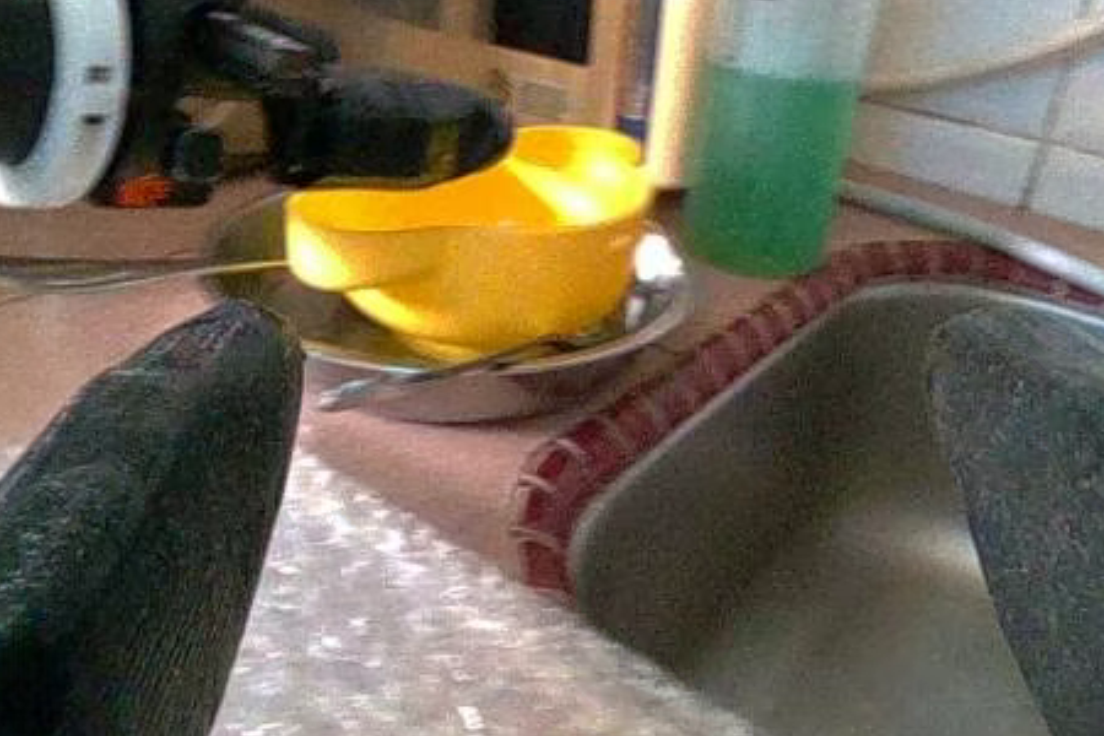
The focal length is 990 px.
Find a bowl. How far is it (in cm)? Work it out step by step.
Position in the image: (506, 256)
Edge pixels: (338, 291), (650, 201)
Size in the image = √((650 - 338)² + (291 - 201)²) = 325 px
Actual size ≈ 9.9 cm
Depth = focal length × actual size / size in the image = 990 × 9.9 / 325 = 30.2 cm
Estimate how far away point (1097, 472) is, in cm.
7.2
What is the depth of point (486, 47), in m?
0.46
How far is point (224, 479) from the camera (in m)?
0.08
